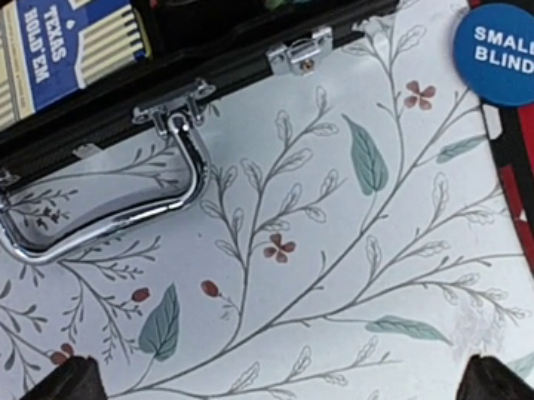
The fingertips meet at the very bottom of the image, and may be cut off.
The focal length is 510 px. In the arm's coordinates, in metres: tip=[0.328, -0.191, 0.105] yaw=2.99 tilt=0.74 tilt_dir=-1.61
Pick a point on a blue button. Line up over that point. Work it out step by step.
Blue button: at (503, 51)
Going straight down, the gripper lands at: (308, 334)
Gap right in the picture: about 0.088 m
Gap up in the picture: about 0.115 m
Picture right, in the arm's axes = (cos(yaw), sin(yaw)) = (cos(2.99), sin(2.99)) = (-0.989, 0.151)
Picture up, in the arm's axes = (-sin(yaw), cos(yaw)) = (-0.151, -0.989)
Move = gap right * picture right + gap up * picture up = 0.088 * (-0.989, 0.151) + 0.115 * (-0.151, -0.989) = (-0.104, -0.100) m
New position = tip + move = (0.328, -0.191) + (-0.104, -0.100) = (0.224, -0.291) m
Distance to move = sqrt((-0.104)^2 + (-0.100)^2) = 0.144 m
Lined up already (within 0.02 m)? 0.144 >= 0.02, so no
